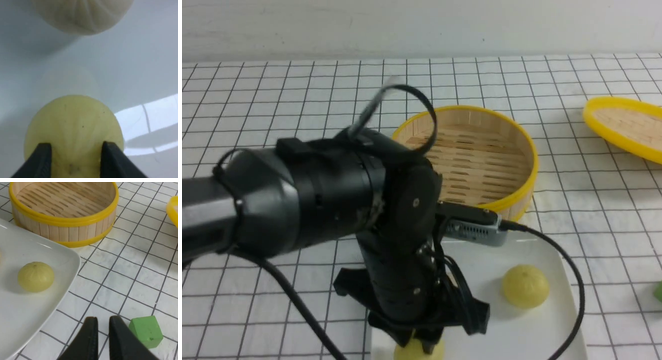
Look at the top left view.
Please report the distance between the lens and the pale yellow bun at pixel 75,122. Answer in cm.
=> 12.1 centimetres
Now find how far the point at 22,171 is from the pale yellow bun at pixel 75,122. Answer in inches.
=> 1.6 inches
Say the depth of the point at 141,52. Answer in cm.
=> 16.1 centimetres
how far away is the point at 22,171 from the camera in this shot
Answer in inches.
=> 3.4 inches
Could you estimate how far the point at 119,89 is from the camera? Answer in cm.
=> 16.5 centimetres
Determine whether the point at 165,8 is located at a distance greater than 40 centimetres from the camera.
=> no
